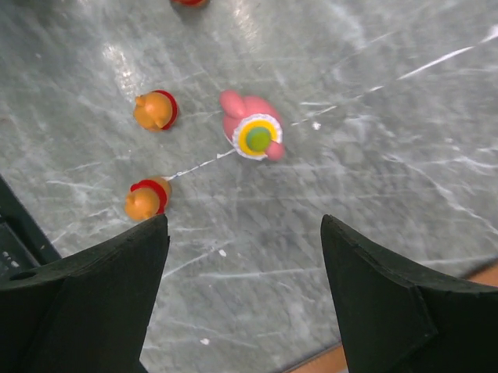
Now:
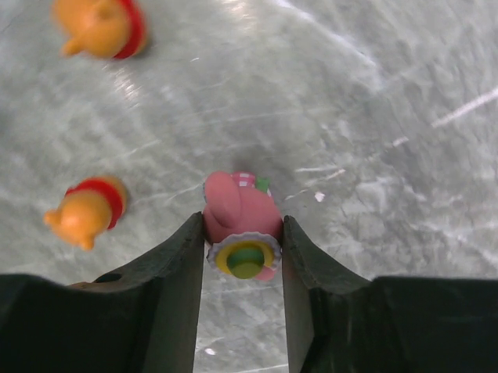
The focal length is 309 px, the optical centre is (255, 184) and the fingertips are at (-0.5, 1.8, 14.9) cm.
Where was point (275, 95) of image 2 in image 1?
[290, 44]
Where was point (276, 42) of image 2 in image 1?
[294, 7]
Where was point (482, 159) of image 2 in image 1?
[434, 108]
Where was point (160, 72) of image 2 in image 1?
[212, 20]
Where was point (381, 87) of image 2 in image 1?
[364, 46]
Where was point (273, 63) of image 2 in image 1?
[291, 21]
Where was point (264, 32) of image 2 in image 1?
out of view
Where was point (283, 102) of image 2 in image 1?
[295, 51]
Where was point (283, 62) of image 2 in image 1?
[297, 22]
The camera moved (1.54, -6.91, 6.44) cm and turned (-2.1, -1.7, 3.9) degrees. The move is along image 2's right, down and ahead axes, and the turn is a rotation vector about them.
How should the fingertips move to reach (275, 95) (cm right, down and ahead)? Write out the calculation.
Match in image 1: (290, 44)
Lens distortion: small
With the camera's turn undone = (290, 44) rotated by (2.1, 1.7, -3.9) degrees = (290, 27)
Disparity in y = 27 - 95 = -68 px
Pixels from centre = 27 - 184 = -157 px
Depth = (focal length * move down - pixels from centre * move ahead) / disparity = (309 * (-6.91) - (-157) * 6.44) / (-68) = (-2135.19 - (-1011.08)) / (-68) = -1124.11 / (-68) = 16.5 cm
Right of the camera = (x - centre x) * depth / focal length = (275 - 255) * 16.5 / 309 = 1.1 cm
Down from the camera = (y - centre y) * depth / focal length = (95 - 184) * 16.5 / 309 = -4.8 cm
From the fingertips = (right, down, depth) - fingertips = (1.1, -4.8, 16.5) - (-0.5, 1.8, 14.9) = (1.6, -6.6, 1.6) cm
Between the fingers? no
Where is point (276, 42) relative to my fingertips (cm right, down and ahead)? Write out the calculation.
Match in image 1: (294, 7)
Lens distortion: small
With the camera's turn undone = (294, 7) rotated by (2.1, 1.7, -3.9) degrees = (291, -12)
Disparity in y = -12 - 42 = -54 px
Pixels from centre = -12 - 184 = -196 px
Depth = (focal length * move down - pixels from centre * move ahead) / disparity = (309 * (-6.91) - (-196) * 6.44) / (-54) = (-2135.19 - (-1262.24)) / (-54) = -872.95 / (-54) = 16.2 cm
Right of the camera = (x - centre x) * depth / focal length = (276 - 255) * 16.2 / 309 = 1.1 cm
Down from the camera = (y - centre y) * depth / focal length = (42 - 184) * 16.2 / 309 = -7.4 cm
From the fingertips = (right, down, depth) - fingertips = (1.1, -7.4, 16.2) - (-0.5, 1.8, 14.9) = (1.6, -9.2, 1.3) cm
Between the fingers? no
